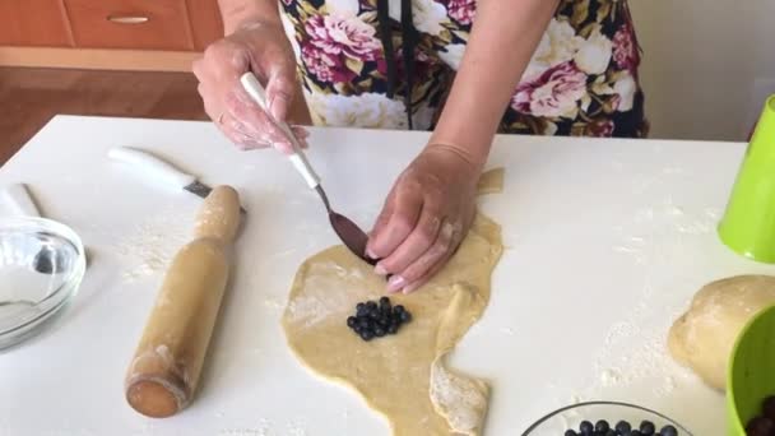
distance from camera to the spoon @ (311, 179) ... 1197 mm.
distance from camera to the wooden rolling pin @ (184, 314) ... 1053 mm.
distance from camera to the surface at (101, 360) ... 1070 mm.
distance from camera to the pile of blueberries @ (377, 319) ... 1079 mm.
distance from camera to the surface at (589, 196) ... 1206 mm.
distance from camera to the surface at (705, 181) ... 1216 mm.
